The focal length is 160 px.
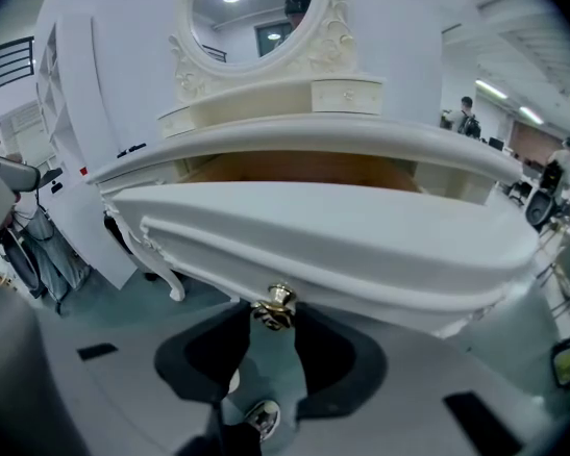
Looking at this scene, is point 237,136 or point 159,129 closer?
point 237,136

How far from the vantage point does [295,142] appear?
12.6 centimetres

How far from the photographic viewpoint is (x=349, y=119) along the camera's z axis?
10.5 centimetres

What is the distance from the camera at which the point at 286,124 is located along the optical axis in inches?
4.71

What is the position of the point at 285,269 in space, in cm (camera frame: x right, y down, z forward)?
(0.0, 2.2, 8.4)

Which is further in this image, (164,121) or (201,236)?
(164,121)

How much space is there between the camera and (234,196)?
88 mm

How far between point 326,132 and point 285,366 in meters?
0.748

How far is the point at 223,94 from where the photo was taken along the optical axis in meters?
0.341

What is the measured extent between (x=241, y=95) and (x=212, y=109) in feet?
0.545

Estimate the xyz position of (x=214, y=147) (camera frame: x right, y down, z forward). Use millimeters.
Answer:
(-79, -91, 153)

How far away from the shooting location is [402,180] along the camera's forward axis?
0.542 ft

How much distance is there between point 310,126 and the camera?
114 millimetres

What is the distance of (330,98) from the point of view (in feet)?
0.996

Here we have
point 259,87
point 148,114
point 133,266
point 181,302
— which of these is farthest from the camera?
point 133,266

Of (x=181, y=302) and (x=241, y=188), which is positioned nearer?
(x=241, y=188)

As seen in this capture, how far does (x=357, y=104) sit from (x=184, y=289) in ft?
3.528

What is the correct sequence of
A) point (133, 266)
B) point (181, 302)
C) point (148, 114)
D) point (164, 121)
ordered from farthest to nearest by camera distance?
1. point (133, 266)
2. point (181, 302)
3. point (148, 114)
4. point (164, 121)

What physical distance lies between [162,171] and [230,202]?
0.242 m

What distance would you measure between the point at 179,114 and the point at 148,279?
984 mm

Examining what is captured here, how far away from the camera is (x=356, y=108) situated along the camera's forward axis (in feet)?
0.987

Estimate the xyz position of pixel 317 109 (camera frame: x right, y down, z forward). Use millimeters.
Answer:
(85, -296, 335)

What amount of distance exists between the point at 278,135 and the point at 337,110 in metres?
0.307
